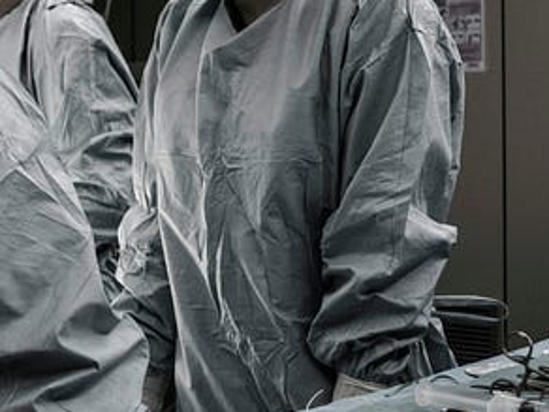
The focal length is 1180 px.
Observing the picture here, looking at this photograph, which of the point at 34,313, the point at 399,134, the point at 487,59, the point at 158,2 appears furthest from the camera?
the point at 158,2

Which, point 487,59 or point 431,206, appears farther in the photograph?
point 487,59

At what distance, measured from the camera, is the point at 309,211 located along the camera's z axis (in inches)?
76.3

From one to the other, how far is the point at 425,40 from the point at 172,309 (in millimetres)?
663

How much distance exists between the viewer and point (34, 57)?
2.61 meters

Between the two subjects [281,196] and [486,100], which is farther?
[486,100]

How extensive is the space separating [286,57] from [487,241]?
132 inches

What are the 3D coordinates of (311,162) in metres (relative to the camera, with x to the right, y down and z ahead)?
(0.06, -0.07, 1.92)

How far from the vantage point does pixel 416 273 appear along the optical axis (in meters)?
1.83

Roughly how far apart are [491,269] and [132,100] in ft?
9.28

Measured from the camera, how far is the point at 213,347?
2005mm

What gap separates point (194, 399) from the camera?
2.05 meters

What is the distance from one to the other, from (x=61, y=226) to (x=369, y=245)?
625 mm

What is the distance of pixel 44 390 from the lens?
1274 millimetres

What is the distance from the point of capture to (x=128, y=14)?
6.37 m

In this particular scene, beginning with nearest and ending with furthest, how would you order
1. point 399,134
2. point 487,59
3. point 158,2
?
point 399,134, point 487,59, point 158,2

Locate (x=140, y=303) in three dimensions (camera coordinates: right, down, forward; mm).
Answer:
(-242, 175, 2129)

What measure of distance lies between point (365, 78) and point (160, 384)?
680 millimetres

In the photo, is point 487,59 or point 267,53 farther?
point 487,59

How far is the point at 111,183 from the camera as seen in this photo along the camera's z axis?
259cm

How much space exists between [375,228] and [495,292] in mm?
3472

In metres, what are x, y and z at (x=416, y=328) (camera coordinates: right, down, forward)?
(0.21, 0.18, 1.80)

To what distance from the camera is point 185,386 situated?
2.06m
